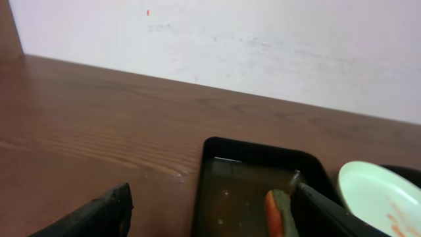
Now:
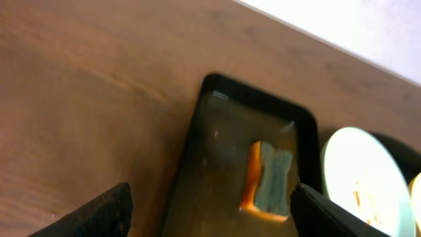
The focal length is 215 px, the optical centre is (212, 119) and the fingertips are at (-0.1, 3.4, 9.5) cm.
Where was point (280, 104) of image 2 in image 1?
[279, 154]
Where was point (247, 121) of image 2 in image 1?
[253, 177]
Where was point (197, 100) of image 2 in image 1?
[201, 165]
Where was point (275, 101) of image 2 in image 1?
[274, 151]
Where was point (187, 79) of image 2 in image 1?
[188, 152]
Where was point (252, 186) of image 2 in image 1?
[277, 235]
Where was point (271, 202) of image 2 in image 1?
out of view
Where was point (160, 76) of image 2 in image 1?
[163, 153]
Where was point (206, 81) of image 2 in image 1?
[206, 146]
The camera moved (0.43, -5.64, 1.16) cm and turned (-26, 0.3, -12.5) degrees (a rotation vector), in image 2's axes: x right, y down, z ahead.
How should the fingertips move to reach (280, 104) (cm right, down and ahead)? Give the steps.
Match in image 1: (279, 154)
Lens distortion: small
With the camera's turn undone = (279, 154) rotated by (26, -0.3, 12.5) degrees = (280, 69)
Disparity in y = 69 − 104 = -35 px
Pixels from centre = 69 − 119 = -50 px
Depth = (focal length × move down − pixels from centre × move ahead) ÷ disparity = (215 × (-5.64) − (-50) × 1.16) ÷ (-35) = (-1212.6 − (-58)) ÷ (-35) = -1154.6 ÷ (-35) = 33.0 cm
Right of the camera = (x − centre x) × depth ÷ focal length = (280 − 212) × 33.0 ÷ 215 = 10.4 cm
Down from the camera = (y − centre y) × depth ÷ focal length = (104 − 119) × 33.0 ÷ 215 = -2.3 cm
Offset = (right, down, depth) − fingertips = (10.4, -2.3, 33.0) − (-0.1, 3.4, 9.5) = (10.5, -5.7, 23.5) cm
Would the fingertips close on that exact spot? no
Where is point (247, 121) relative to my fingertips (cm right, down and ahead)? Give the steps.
Match in image 1: (253, 177)
Lens distortion: small
With the camera's turn undone = (253, 177) rotated by (26, -0.3, 12.5) degrees = (248, 86)
Disparity in y = 86 − 121 = -35 px
Pixels from centre = 86 − 119 = -33 px
Depth = (focal length × move down − pixels from centre × move ahead) ÷ disparity = (215 × (-5.64) − (-33) × 1.16) ÷ (-35) = (-1212.6 − (-38.28)) ÷ (-35) = -1174.32 ÷ (-35) = 33.6 cm
Right of the camera = (x − centre x) × depth ÷ focal length = (247 − 212) × 33.6 ÷ 215 = 5.5 cm
Down from the camera = (y − centre y) × depth ÷ focal length = (121 − 119) × 33.6 ÷ 215 = 0.3 cm
Offset = (right, down, depth) − fingertips = (5.5, 0.3, 33.6) − (-0.1, 3.4, 9.5) = (5.6, -3.1, 24.1) cm
Would the fingertips close on that exact spot? no
